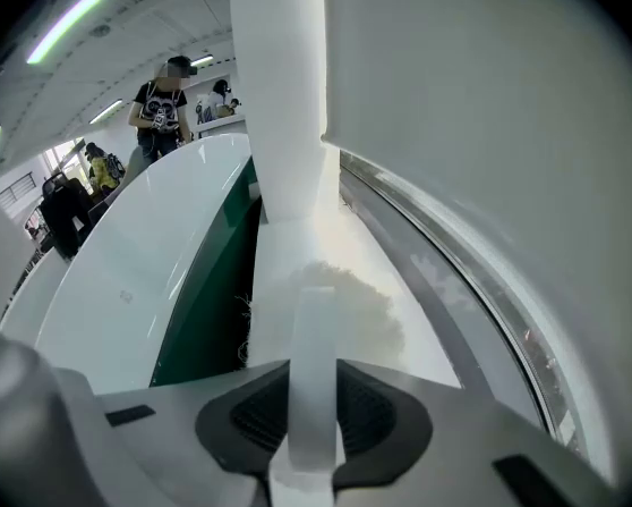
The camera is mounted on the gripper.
The camera's distance to the spot at <377, 281> comes out to 10.7 in.
The camera's distance to the spot at <270, 353> comes out to 8.1 in.
The camera's distance to the spot at <280, 242> comes out to 14.8 in.
The camera's distance to the spot at <301, 118> comes out to 12.6 in.
The camera's distance to the spot at <398, 300> comes out to 9.6 in.
The camera's distance to the spot at <258, 159> comes out to 14.0 in.
